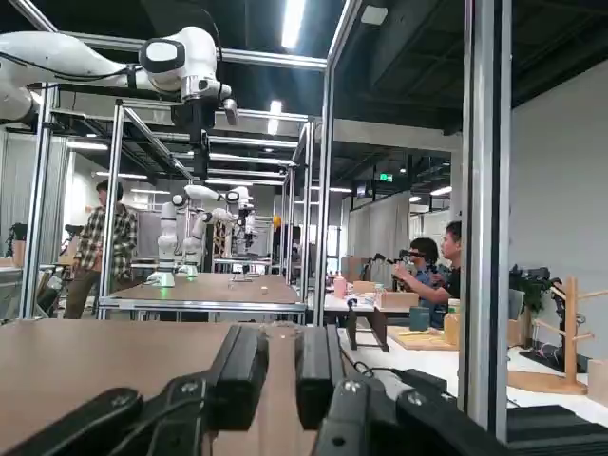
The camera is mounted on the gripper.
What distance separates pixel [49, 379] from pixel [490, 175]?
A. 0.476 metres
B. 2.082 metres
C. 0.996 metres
C
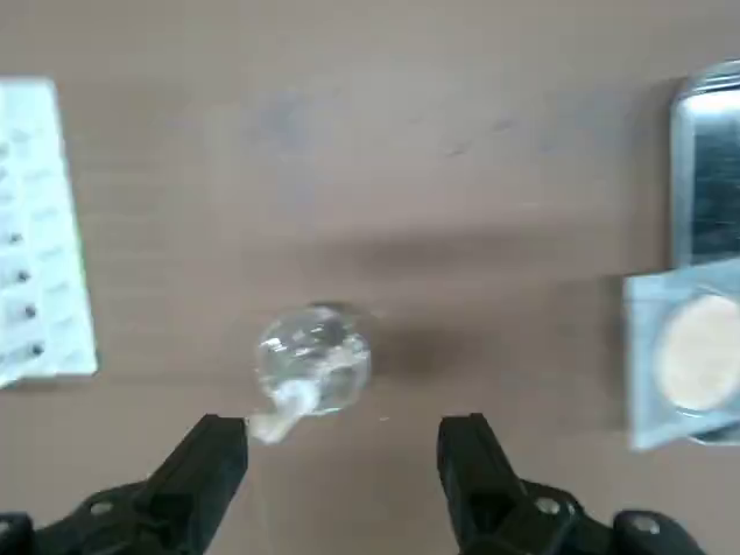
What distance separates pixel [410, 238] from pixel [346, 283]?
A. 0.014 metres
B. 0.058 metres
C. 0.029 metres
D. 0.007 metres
B
